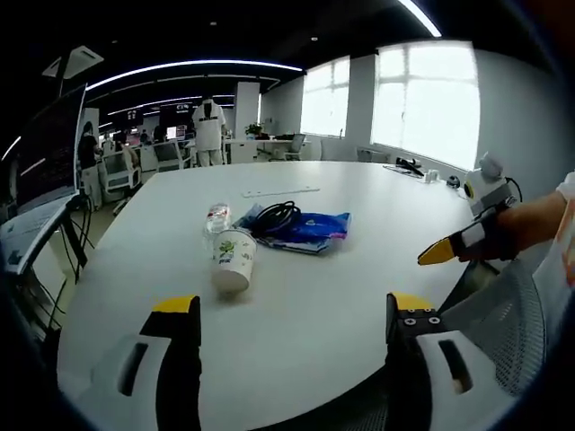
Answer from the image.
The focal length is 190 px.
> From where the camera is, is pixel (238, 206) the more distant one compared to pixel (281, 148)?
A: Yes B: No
B: No
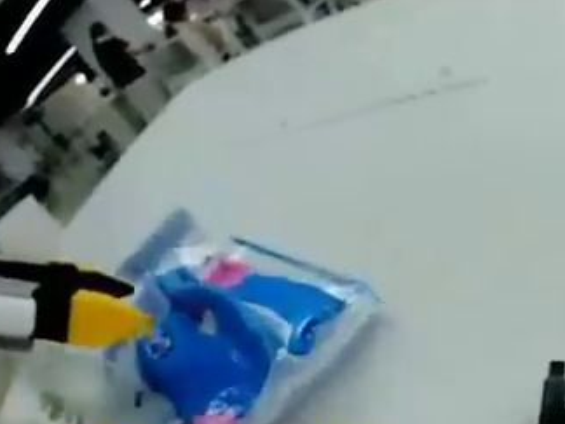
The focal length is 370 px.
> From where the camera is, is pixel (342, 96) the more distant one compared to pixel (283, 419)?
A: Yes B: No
A: Yes
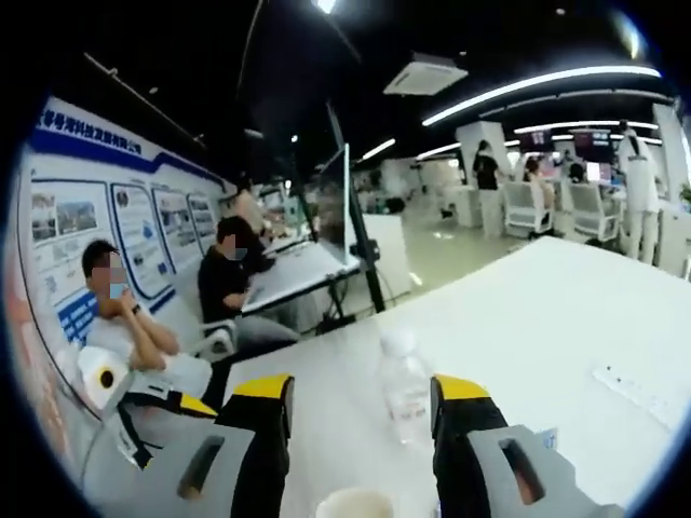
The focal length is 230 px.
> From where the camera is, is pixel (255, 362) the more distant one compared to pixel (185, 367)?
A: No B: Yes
A: No
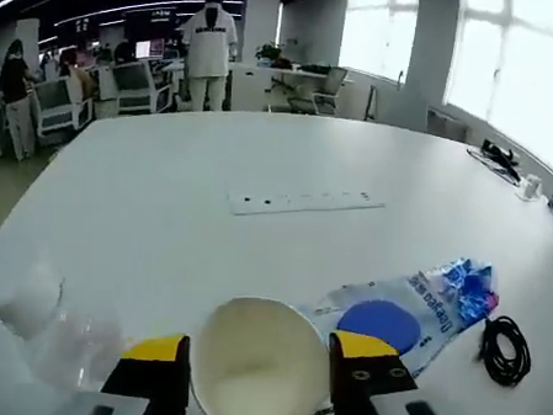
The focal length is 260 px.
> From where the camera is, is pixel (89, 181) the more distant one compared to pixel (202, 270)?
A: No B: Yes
B: Yes
